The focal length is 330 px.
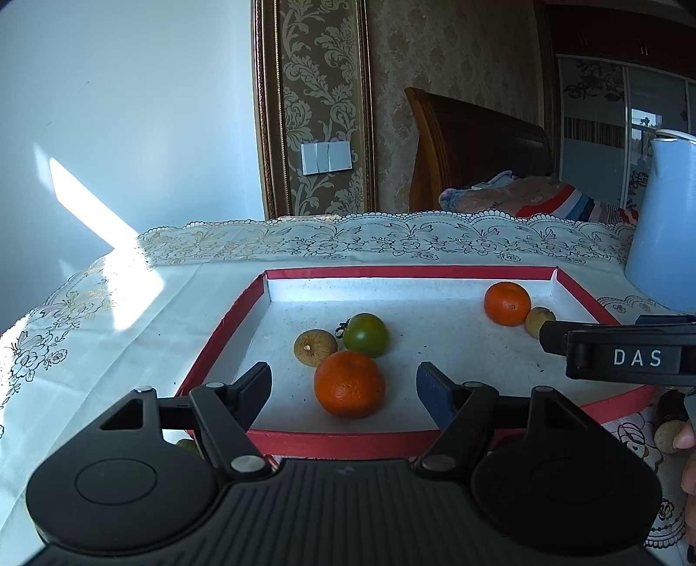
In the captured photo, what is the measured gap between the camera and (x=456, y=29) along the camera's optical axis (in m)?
1.141

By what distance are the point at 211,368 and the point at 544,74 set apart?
3044mm

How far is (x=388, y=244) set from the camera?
1.566 ft

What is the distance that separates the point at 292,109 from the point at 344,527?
3.006ft

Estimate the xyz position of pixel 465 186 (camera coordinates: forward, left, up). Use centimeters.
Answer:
(124.5, -50.6, 43.1)

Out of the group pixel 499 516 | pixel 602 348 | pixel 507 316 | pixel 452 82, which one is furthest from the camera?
pixel 452 82

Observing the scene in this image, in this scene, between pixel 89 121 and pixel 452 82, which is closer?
pixel 89 121

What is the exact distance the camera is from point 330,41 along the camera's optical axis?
764 millimetres

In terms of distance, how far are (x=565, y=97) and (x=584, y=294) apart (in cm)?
358.6

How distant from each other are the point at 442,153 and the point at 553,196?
675 millimetres

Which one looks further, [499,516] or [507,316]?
[507,316]

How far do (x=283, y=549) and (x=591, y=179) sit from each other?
379.3cm

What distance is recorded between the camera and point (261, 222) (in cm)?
61.1

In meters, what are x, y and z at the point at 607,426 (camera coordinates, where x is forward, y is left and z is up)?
(0.155, -0.183, -0.095)

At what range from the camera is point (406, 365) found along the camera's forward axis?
23.7 cm

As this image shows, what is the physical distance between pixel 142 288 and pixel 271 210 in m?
0.513

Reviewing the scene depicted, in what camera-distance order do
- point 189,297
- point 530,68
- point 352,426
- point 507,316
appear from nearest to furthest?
point 352,426
point 507,316
point 189,297
point 530,68

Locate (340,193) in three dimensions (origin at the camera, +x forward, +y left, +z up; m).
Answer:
(0.984, 0.010, 0.297)

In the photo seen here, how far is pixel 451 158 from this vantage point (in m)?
1.159

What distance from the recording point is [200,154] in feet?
2.399

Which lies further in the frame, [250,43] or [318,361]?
[250,43]

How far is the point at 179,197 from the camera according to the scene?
2.450 feet

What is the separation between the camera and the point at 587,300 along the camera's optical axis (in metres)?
0.248
